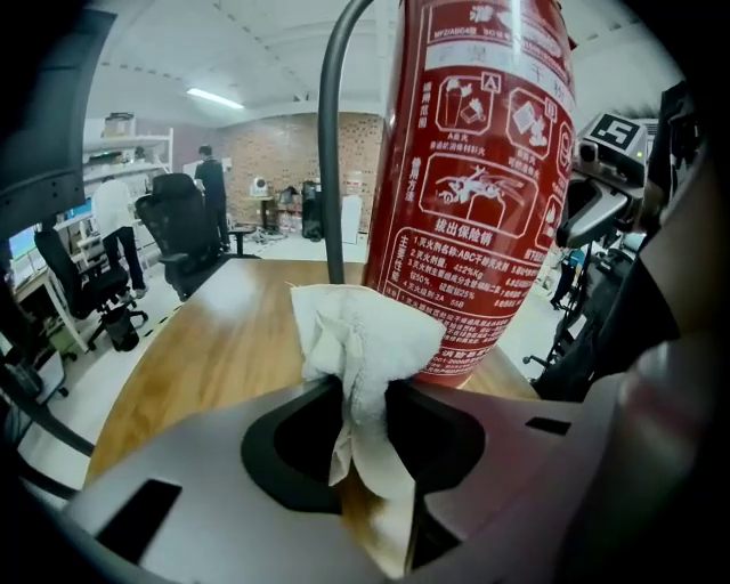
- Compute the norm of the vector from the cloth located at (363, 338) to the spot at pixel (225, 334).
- 0.241 metres
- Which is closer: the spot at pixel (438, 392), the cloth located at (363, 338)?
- the spot at pixel (438, 392)
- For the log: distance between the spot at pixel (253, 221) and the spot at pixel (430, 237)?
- 4.140 metres
